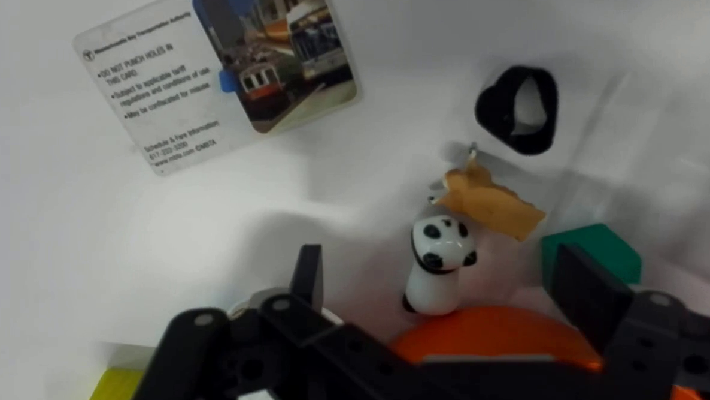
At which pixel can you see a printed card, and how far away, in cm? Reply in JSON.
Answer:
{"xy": [182, 96], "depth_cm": 15.8}

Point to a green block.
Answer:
[597,252]

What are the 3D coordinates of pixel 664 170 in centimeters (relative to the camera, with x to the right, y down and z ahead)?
(13.1, -1.3, 18.6)

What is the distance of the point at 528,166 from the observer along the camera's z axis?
7.11 inches

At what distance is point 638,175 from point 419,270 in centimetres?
10.2

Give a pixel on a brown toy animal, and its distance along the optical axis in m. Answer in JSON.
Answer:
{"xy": [492, 207], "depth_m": 0.170}

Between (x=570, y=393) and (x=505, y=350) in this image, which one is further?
(x=505, y=350)

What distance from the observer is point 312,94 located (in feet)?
0.527

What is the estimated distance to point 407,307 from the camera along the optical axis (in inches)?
8.03

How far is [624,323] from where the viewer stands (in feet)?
0.320

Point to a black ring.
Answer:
(547, 114)

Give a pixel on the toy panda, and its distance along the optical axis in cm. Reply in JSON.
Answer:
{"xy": [436, 288], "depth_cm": 18.7}

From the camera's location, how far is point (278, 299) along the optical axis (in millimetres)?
117

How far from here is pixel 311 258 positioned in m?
0.144

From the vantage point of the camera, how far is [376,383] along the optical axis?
0.081m

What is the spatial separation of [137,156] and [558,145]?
0.165m

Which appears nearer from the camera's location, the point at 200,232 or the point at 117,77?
the point at 117,77

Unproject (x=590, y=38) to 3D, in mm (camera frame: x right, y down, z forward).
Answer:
(85, -58, 158)

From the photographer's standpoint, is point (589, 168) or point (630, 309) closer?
point (630, 309)

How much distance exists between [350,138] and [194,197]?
0.220 feet

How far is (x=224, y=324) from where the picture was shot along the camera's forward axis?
0.355 feet

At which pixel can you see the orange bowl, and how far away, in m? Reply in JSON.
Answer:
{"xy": [492, 330], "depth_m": 0.190}

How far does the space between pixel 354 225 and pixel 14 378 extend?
0.185 m
